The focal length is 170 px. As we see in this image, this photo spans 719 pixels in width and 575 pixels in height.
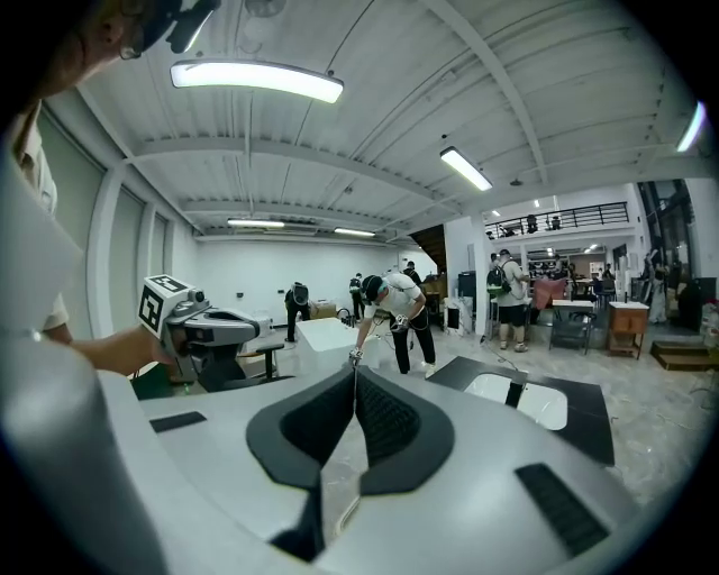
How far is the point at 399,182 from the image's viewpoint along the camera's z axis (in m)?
2.444

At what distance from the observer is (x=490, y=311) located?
10.316ft

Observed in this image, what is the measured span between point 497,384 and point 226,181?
3800mm

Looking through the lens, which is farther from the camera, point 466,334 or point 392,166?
point 466,334

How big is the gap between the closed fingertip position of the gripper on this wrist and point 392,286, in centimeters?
150.7

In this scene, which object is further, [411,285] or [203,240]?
[203,240]

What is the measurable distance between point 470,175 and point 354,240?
3776 millimetres

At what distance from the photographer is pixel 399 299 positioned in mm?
1598

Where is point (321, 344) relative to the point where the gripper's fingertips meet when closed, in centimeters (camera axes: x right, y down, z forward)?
(-43.0, 62.7, 172.8)

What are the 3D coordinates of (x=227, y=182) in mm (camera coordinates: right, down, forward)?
(-2156, -1650, 2088)

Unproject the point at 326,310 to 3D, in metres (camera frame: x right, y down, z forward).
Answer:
(-0.965, 0.746, 4.704)

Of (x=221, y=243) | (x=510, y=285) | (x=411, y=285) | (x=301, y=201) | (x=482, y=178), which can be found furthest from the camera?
(x=221, y=243)

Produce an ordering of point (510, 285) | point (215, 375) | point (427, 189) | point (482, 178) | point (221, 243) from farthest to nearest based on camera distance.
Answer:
1. point (221, 243)
2. point (427, 189)
3. point (510, 285)
4. point (482, 178)
5. point (215, 375)

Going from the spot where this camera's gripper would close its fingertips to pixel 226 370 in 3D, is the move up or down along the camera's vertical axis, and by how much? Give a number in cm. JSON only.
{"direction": "down", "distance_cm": 60.6}

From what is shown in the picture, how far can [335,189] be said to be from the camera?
2.844 m

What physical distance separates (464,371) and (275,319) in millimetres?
4768

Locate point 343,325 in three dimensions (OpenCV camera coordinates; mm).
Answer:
(-283, 669, 2716)

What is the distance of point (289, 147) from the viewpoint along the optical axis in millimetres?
1589

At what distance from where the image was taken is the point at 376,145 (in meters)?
1.758

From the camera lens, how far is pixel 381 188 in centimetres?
286.1

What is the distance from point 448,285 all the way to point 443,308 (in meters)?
0.590

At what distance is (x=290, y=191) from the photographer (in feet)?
9.024

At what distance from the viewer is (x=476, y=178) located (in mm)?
1810

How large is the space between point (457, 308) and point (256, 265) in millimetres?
5071

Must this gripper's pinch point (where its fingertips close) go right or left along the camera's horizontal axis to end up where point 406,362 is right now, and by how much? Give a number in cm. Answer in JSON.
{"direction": "right", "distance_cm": 57.2}

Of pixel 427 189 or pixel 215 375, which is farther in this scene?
pixel 427 189

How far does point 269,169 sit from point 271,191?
703 millimetres
